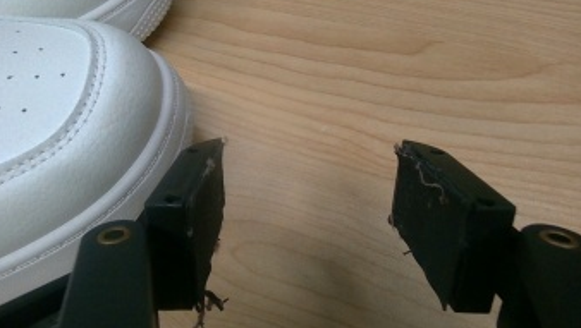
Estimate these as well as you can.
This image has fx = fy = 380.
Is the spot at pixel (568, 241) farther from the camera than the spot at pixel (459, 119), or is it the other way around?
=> The spot at pixel (459, 119), by depth.
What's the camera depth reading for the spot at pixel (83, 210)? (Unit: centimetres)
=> The camera is 10.4 cm from the spot at pixel (83, 210).
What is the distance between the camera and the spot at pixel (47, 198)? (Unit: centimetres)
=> The spot at pixel (47, 198) sits about 9.9 cm away.
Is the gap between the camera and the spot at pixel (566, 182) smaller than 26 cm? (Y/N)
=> Y
